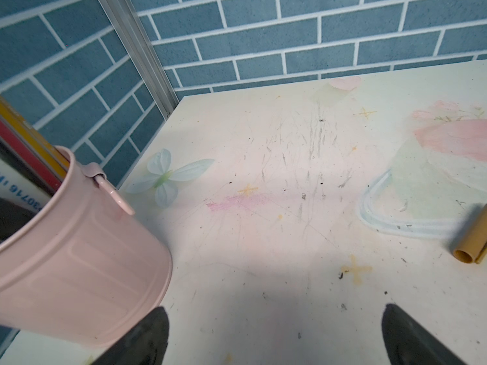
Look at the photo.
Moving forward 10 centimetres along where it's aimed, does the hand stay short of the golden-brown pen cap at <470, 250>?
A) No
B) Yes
A
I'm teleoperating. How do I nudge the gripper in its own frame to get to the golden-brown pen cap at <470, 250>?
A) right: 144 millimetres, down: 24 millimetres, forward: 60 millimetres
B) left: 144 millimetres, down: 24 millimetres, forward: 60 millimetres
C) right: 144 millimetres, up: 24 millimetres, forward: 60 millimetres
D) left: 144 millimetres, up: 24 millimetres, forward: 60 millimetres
A
